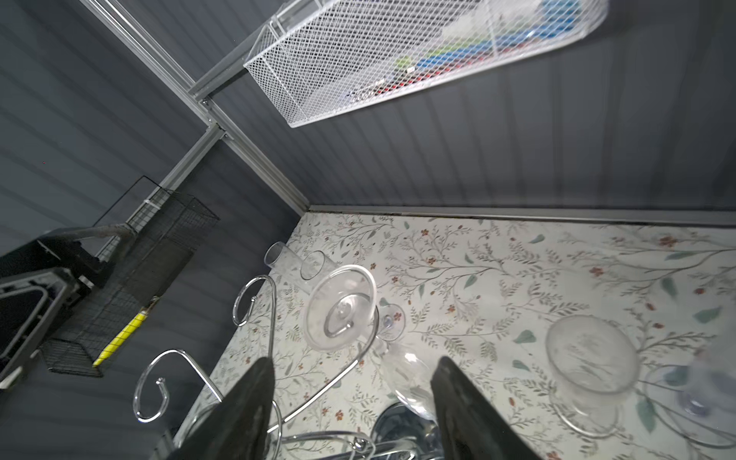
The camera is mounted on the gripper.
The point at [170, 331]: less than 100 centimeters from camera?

yes

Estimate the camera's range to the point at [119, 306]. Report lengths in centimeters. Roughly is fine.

59 centimeters

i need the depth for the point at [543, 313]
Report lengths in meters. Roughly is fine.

0.40 meters

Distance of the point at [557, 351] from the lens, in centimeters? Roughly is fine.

21 centimeters

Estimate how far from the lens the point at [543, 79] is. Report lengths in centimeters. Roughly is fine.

34 centimeters

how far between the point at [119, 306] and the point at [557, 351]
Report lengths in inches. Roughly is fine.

32 inches

